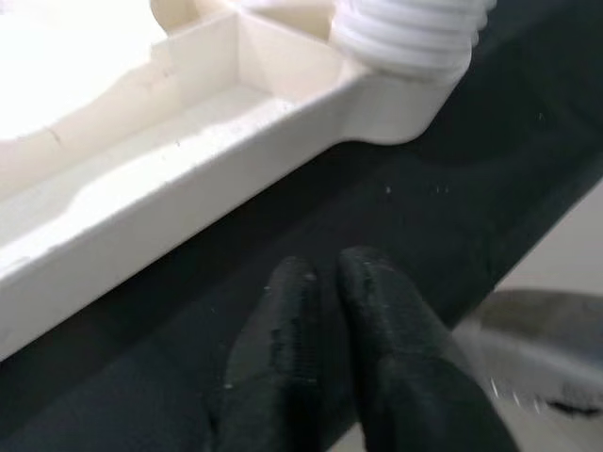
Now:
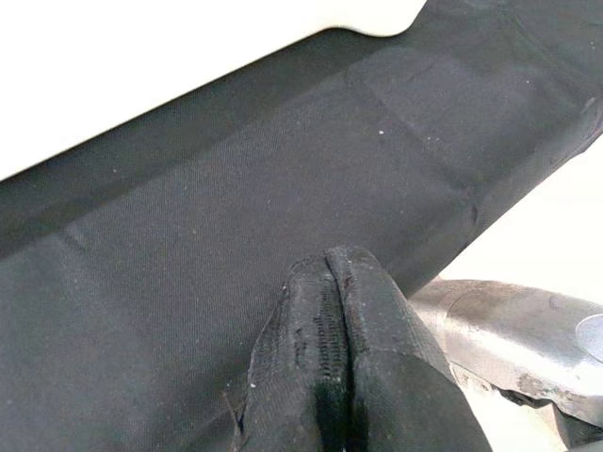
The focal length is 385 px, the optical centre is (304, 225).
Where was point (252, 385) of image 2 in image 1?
on the gripper
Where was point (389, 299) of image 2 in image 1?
on the gripper
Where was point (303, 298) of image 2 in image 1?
on the gripper
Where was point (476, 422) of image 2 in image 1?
on the gripper
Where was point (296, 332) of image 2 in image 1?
on the gripper
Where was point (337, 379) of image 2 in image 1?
on the gripper
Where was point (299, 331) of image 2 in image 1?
on the gripper
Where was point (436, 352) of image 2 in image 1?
on the gripper
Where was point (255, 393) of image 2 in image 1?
on the gripper
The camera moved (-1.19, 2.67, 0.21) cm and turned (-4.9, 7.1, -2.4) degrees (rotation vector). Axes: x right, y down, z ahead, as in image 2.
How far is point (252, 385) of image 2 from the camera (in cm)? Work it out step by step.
Match in image 1: it moves with the camera, so can't triangulate
Estimated depth ≈ 6.3 cm
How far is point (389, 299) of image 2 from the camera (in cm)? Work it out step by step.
Match in image 1: it moves with the camera, so can't triangulate
Estimated depth ≈ 6.9 cm
